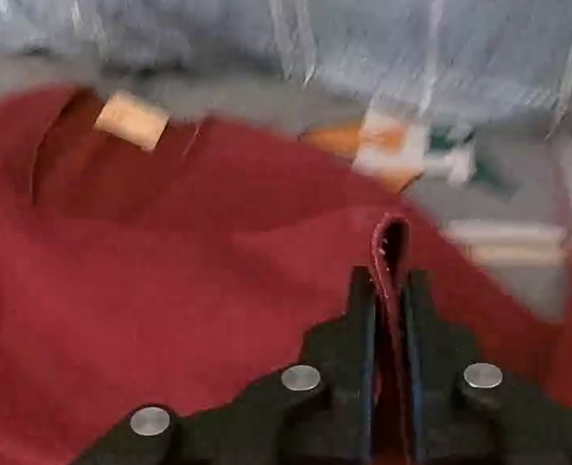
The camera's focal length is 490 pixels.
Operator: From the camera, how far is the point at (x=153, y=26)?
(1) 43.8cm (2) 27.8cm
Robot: (2) 27.8cm
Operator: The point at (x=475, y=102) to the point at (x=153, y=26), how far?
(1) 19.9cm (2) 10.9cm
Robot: (1) 19.9cm
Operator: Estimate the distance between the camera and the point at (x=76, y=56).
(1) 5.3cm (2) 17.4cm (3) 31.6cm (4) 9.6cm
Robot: (3) 31.6cm
